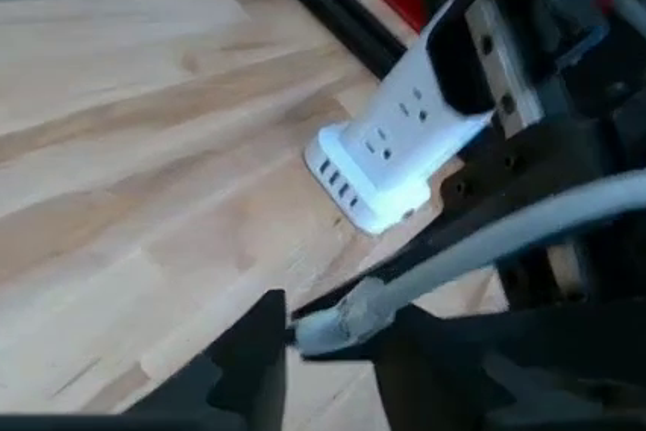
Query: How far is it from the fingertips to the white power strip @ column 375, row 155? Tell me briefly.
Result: 24.2 centimeters.
